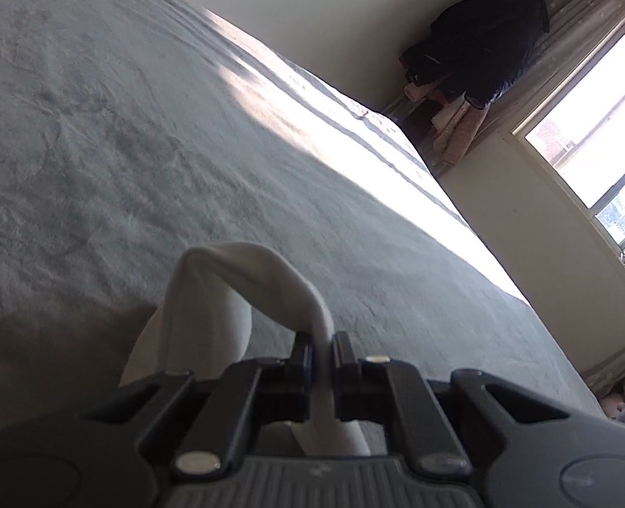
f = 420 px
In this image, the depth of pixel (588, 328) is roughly 200 cm.
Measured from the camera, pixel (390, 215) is 71 cm away.
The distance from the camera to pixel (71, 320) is 17 cm.
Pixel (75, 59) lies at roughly 31 cm from the camera.
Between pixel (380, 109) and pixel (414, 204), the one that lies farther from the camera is pixel (380, 109).
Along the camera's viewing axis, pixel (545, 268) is 216 cm out.
